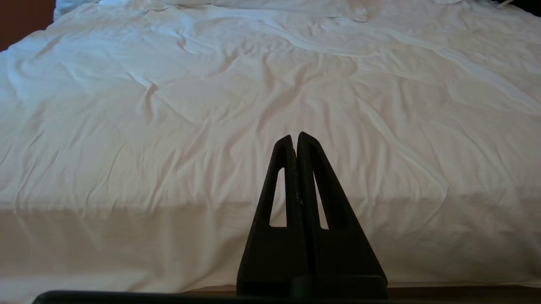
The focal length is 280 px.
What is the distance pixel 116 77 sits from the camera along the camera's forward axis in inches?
23.92

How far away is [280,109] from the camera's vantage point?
1.625ft

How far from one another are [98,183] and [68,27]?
0.75m

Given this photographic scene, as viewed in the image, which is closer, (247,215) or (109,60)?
(247,215)

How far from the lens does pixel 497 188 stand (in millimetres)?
379

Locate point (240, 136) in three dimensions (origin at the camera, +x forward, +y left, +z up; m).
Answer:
(0.447, 0.050, 0.031)

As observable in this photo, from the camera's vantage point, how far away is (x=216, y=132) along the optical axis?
0.46 m

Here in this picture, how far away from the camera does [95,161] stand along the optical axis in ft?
1.39

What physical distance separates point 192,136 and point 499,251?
0.52m

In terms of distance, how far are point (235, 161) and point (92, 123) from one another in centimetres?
28.2

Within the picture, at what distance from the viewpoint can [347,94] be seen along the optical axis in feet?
1.72

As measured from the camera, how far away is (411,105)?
19.48 inches

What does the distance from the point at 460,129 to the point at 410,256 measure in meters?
0.22

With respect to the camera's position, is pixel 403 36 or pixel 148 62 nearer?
pixel 148 62

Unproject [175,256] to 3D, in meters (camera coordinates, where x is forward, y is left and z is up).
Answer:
(0.451, 0.161, -0.170)

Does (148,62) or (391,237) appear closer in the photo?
(391,237)

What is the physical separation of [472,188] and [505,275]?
204 mm

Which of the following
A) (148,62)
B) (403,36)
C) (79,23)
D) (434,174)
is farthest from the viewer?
(79,23)

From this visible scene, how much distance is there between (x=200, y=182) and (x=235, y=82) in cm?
26.5

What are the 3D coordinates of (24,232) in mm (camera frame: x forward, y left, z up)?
(438, 405, -129)

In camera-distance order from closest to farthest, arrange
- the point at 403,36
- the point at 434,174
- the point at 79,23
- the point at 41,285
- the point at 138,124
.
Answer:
the point at 434,174
the point at 138,124
the point at 41,285
the point at 403,36
the point at 79,23

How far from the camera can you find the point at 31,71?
62.8cm

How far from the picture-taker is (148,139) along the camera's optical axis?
451 mm
